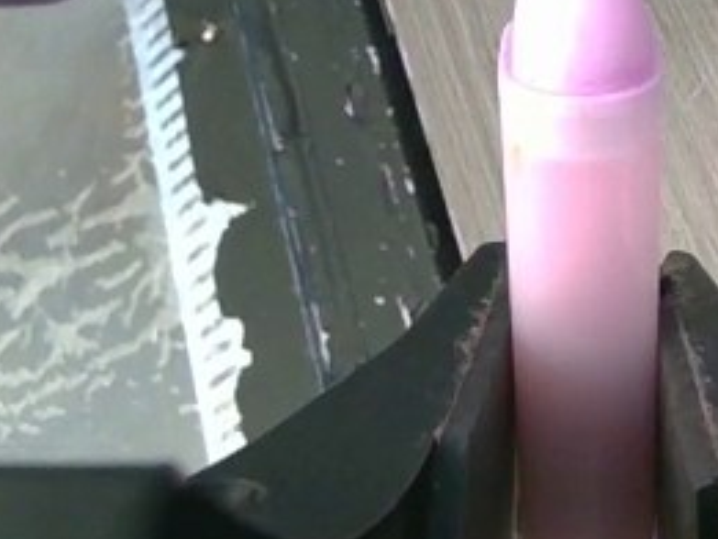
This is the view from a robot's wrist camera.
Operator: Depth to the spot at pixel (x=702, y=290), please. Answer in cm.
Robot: approx. 12.2 centimeters
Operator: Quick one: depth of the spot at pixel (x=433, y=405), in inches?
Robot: approx. 3.8 inches
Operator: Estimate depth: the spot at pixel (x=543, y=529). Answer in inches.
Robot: approx. 4.9 inches
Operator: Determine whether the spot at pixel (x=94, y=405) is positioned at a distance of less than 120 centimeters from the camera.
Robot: yep
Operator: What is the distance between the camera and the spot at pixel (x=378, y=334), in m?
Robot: approx. 0.433 meters
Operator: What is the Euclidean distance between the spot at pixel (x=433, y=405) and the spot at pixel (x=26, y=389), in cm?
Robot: approx. 50.1 centimeters
